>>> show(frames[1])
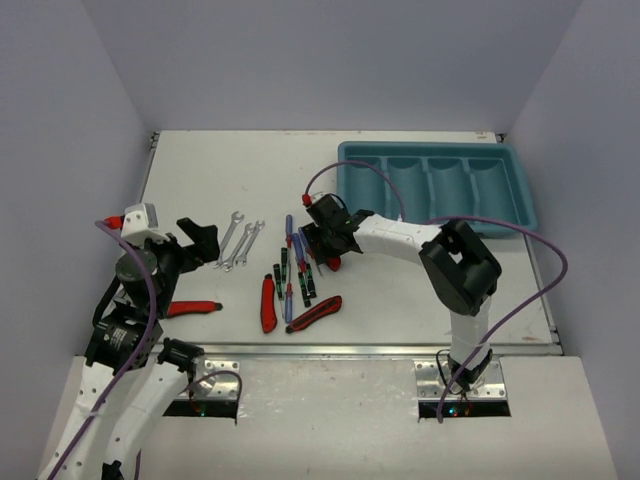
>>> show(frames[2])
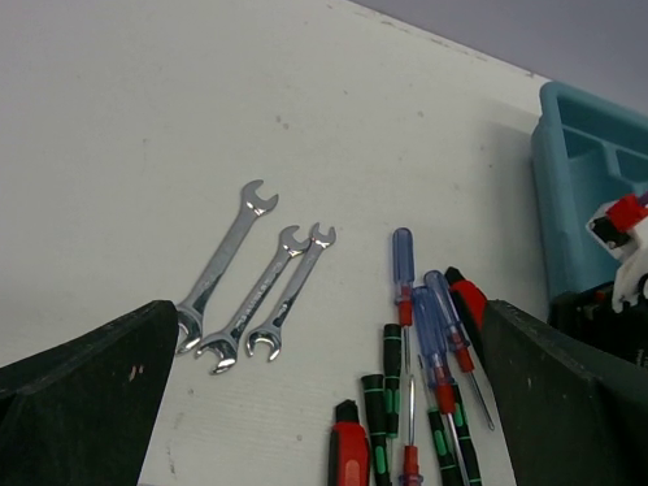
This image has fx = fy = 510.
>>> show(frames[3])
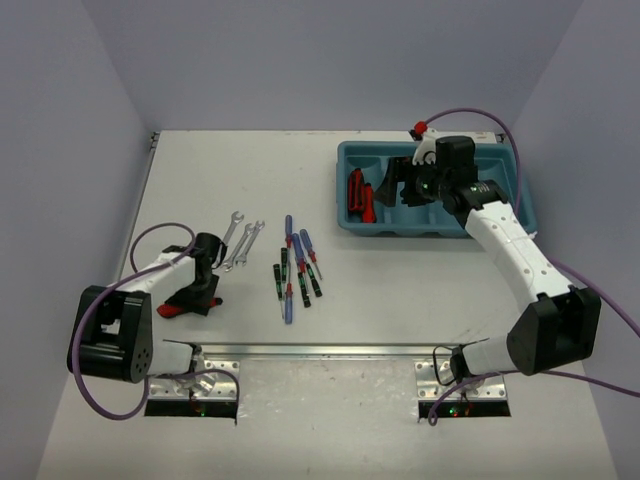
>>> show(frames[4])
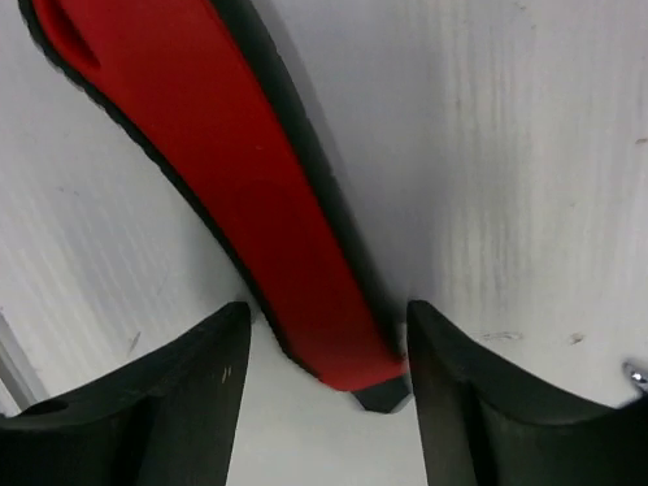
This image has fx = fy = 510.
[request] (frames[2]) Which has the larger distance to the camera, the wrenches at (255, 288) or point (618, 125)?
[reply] Point (618, 125).
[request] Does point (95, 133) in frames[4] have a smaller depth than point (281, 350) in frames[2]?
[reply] Yes.
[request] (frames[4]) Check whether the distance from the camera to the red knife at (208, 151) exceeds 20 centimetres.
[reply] No.
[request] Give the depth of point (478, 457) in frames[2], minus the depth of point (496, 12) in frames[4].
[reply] 32.3 centimetres.
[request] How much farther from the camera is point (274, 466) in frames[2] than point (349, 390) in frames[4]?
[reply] 23.1 centimetres.
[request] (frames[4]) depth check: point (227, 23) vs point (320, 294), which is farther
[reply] Point (320, 294).
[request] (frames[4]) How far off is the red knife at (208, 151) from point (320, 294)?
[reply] 4.7 centimetres.
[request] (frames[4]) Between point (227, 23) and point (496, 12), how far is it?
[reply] 6.0 centimetres.
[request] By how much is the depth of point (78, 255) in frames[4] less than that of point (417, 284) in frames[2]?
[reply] 35.7 centimetres.
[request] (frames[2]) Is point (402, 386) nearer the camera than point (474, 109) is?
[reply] Yes.
